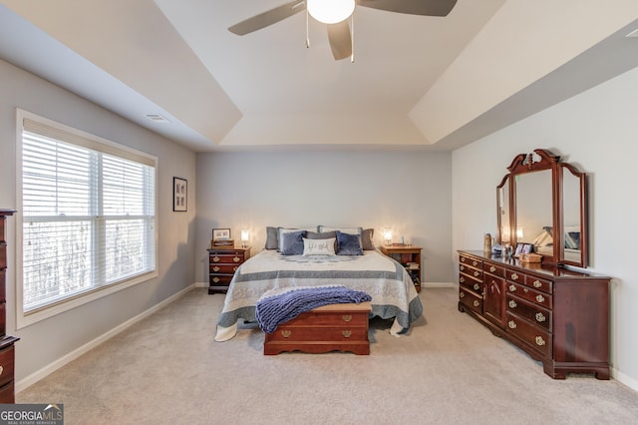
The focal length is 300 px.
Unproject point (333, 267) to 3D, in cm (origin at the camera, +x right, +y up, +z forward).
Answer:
(17, -66, 351)

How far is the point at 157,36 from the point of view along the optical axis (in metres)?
2.39

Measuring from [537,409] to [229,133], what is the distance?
15.5ft

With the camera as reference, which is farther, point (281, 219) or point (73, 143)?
point (281, 219)

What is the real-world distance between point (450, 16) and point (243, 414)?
323 centimetres

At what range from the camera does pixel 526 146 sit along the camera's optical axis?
338cm

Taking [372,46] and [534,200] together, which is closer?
[372,46]

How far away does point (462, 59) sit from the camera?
2873mm

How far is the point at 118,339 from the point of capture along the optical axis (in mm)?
3070

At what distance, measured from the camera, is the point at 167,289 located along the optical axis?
436 centimetres

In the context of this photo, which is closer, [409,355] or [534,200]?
[409,355]

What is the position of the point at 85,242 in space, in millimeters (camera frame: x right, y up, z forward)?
(-2272, -295, 2871)

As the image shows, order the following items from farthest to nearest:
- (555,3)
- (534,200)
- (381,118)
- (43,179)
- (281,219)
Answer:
(281,219), (381,118), (534,200), (43,179), (555,3)

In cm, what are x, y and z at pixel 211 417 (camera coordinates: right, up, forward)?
(-69, -132, 191)

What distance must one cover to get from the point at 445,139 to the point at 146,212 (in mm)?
4314

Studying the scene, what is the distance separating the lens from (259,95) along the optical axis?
3826mm

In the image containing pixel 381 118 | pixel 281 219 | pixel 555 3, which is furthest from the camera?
pixel 281 219

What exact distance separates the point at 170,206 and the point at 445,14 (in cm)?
422

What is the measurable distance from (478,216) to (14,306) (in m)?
5.21

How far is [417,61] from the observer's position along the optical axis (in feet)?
9.69

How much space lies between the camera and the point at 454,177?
207 inches

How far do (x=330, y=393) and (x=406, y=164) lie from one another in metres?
4.14

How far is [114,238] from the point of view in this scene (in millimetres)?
3312
